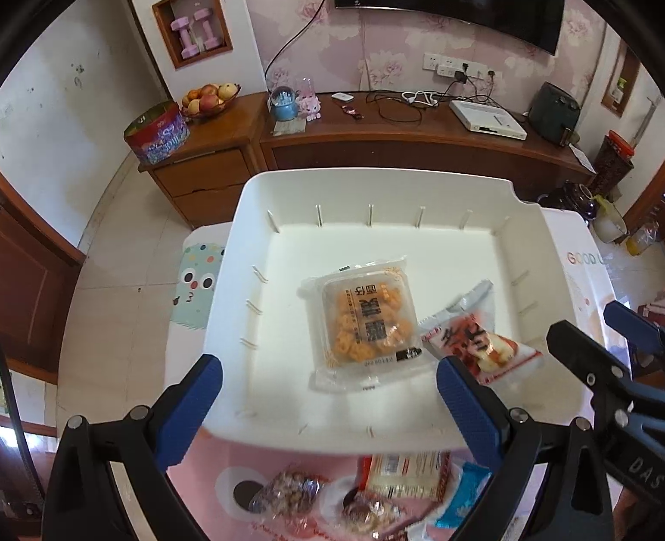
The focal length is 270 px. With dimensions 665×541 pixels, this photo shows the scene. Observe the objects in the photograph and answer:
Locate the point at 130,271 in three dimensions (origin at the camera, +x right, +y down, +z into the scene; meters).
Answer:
(-1.094, -0.008, 1.139)

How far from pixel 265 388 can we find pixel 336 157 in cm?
96.9

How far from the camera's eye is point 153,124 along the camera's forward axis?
0.637 m

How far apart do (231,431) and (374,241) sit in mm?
242

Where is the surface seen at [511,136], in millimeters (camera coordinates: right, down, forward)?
(794, -603, 869)

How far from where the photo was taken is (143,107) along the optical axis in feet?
5.479

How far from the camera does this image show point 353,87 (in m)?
1.055

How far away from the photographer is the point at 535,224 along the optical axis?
0.221 m

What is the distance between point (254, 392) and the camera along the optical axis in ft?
0.758

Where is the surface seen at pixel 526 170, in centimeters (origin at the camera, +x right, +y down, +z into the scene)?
(92.3, -48.9, 95.1)

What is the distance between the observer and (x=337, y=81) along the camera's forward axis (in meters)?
1.025

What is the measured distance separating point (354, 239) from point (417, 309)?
10.7 centimetres

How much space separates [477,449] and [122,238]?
1.828 meters

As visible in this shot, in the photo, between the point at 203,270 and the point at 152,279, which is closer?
the point at 203,270

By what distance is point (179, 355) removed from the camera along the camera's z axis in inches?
10.19

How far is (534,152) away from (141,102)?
117.42 inches

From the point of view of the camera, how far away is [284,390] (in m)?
0.232

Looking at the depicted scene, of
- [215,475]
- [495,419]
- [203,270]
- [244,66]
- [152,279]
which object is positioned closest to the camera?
[495,419]

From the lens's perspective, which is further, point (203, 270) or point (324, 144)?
point (324, 144)

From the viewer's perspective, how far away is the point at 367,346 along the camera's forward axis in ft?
0.689

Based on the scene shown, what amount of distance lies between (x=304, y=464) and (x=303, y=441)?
0.079 m

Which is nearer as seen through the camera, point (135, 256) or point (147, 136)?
point (147, 136)

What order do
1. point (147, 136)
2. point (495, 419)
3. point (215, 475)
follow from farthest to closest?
point (147, 136), point (215, 475), point (495, 419)
